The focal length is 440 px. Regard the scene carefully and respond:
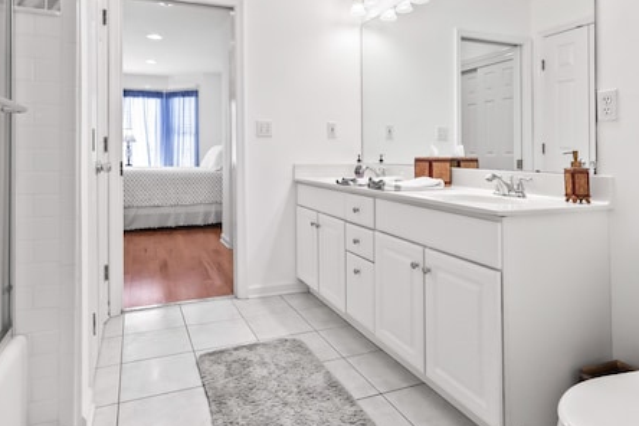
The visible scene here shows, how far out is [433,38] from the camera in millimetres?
2467

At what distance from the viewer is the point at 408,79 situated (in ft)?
8.99

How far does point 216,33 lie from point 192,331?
405 cm

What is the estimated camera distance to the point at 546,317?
1421 millimetres

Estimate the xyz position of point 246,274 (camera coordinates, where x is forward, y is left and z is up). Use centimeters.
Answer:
(300, 49, -40)

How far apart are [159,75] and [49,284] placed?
23.9 ft

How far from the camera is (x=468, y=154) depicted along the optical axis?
2.30 m

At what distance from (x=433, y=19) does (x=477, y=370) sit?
1875 millimetres

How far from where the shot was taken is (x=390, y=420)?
1647 mm

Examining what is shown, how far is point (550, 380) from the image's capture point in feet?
4.73

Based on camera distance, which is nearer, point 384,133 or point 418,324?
point 418,324

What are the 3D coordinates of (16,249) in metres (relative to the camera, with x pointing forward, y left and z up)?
(1.42, 0.98, -0.12)

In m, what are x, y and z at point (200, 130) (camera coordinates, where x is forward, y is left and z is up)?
(8.02, 2.20, 1.54)

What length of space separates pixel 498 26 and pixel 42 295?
2.15m

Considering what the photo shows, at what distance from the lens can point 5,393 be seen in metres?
1.23

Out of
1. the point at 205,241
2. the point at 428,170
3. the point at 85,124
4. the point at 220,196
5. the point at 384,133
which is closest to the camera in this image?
the point at 85,124

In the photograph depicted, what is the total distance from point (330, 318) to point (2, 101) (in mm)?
1981

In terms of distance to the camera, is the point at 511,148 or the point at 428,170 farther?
the point at 428,170

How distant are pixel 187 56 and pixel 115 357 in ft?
17.7

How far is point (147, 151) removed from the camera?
8.11 m

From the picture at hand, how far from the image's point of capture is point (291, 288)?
10.2ft

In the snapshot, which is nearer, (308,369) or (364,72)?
(308,369)

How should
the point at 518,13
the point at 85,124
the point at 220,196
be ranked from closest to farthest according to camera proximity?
the point at 85,124, the point at 518,13, the point at 220,196
